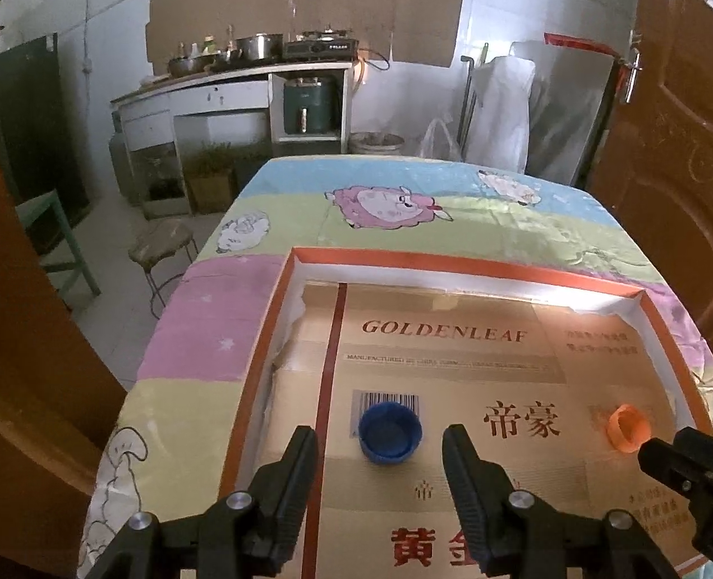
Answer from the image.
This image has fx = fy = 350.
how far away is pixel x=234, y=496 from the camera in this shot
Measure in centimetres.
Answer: 7.1 cm.
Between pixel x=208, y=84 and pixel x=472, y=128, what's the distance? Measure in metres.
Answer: 1.165 m.
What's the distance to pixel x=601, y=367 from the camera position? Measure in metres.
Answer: 0.195 m.
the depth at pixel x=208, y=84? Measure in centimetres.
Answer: 125.5 cm.
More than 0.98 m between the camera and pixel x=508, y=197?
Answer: No.
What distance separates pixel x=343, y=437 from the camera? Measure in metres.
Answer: 0.161 m.
